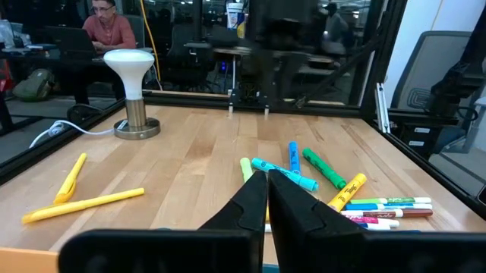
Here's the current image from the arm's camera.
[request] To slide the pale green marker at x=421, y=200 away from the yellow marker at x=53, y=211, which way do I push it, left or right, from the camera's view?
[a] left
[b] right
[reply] [b] right
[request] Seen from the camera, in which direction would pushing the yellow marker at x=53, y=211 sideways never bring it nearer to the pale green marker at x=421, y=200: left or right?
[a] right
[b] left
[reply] [b] left
